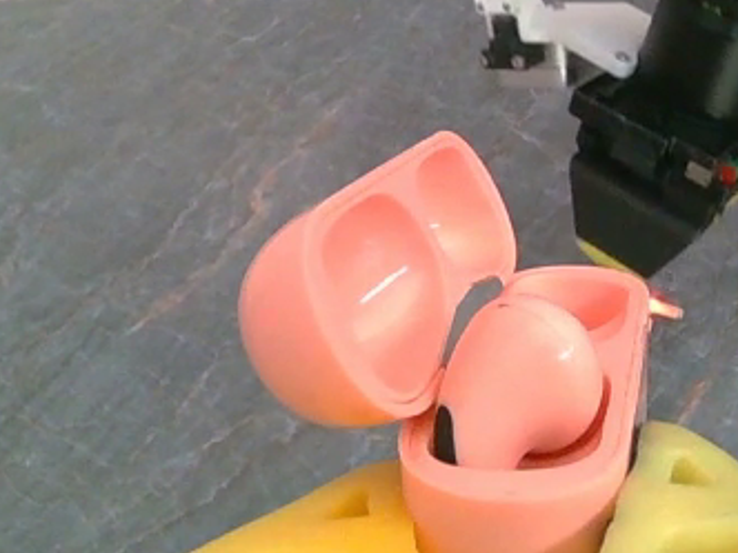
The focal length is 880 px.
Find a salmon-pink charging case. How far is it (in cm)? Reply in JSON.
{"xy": [323, 316], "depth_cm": 7.3}
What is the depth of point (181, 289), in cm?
45.5
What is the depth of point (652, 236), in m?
0.341
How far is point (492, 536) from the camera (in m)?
0.072
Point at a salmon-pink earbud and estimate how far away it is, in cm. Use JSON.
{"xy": [521, 389], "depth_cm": 7.8}
